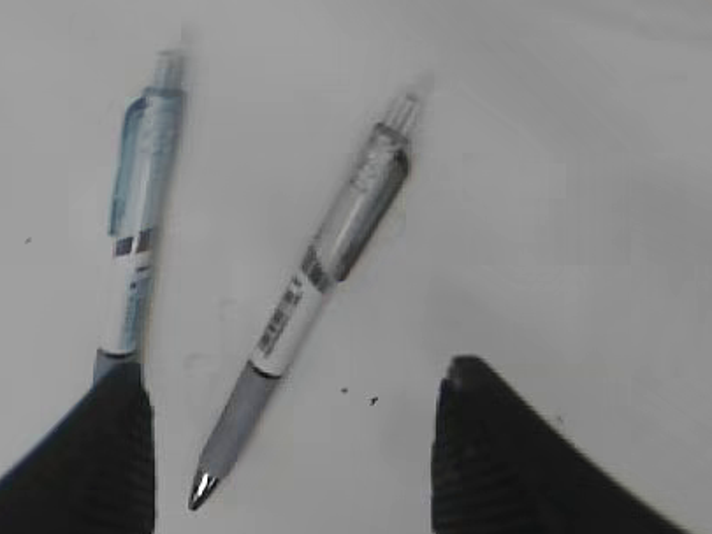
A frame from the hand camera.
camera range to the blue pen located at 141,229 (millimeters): 261
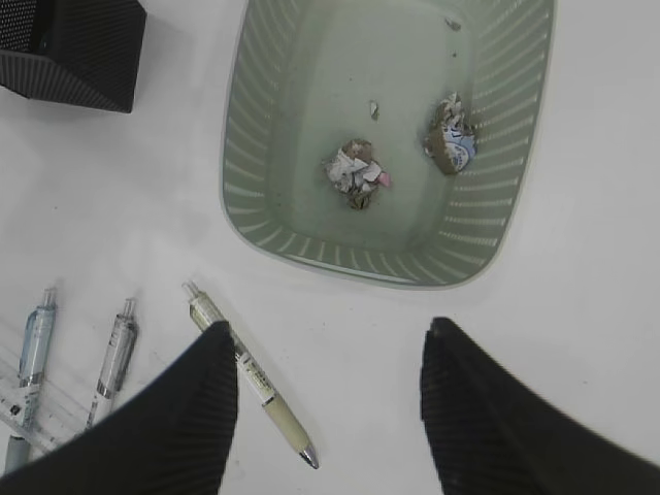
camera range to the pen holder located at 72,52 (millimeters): 255
